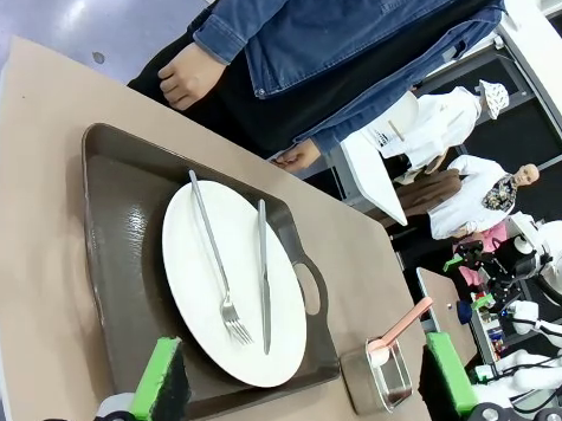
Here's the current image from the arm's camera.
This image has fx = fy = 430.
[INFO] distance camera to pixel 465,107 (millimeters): 2490
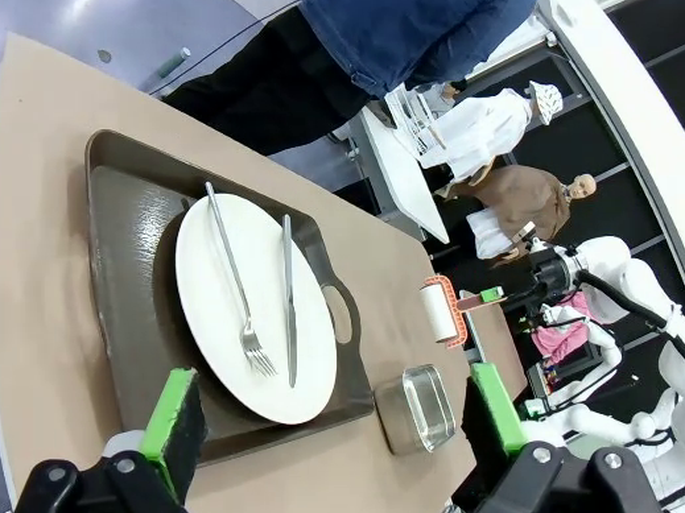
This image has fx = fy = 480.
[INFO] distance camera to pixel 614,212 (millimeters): 3928
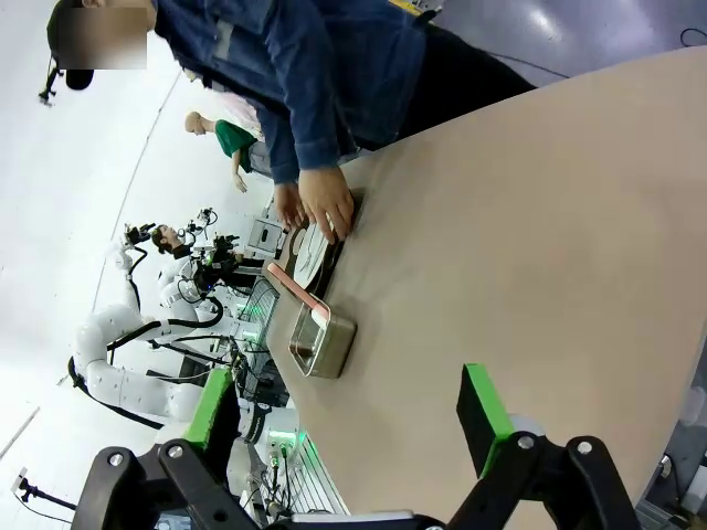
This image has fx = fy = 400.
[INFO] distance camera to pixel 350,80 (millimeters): 748
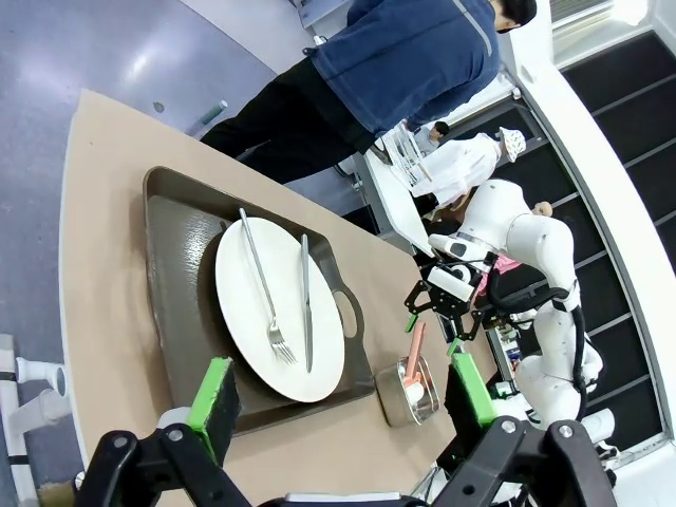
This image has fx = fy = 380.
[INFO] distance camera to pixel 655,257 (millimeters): 3060
